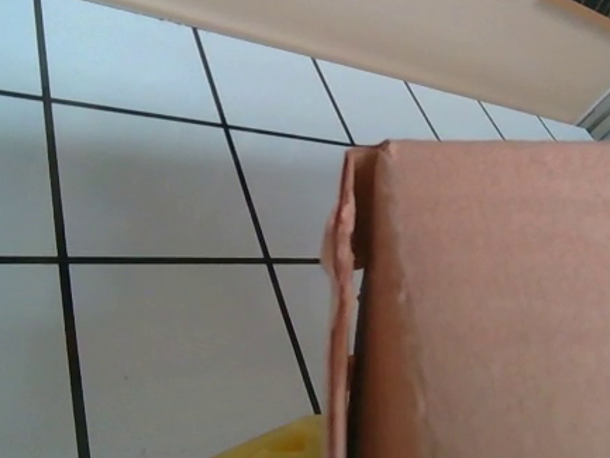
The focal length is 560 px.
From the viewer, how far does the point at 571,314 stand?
0.060 metres

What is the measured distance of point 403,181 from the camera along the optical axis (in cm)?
7.3

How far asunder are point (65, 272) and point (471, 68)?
1.503 ft

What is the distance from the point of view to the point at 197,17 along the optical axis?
425 millimetres

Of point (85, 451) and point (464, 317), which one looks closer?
point (464, 317)

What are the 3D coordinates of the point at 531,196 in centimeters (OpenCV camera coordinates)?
(2.9, -0.4, 7.1)

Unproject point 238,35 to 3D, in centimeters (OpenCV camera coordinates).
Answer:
(-5.1, -15.0, 43.9)

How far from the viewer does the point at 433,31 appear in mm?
511

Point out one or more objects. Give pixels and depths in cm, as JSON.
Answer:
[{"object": "paper box", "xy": [561, 368], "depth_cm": 5.6}]

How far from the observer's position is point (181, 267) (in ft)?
0.879

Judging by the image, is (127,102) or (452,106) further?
(452,106)

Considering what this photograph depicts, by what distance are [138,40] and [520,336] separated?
0.353 m

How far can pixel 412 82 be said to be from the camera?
21.43 inches

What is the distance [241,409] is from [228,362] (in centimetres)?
2.2

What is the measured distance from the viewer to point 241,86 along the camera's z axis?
382mm

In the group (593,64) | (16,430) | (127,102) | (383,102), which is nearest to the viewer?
(16,430)

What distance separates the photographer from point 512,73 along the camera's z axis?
59.0 centimetres

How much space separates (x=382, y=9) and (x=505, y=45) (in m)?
0.156
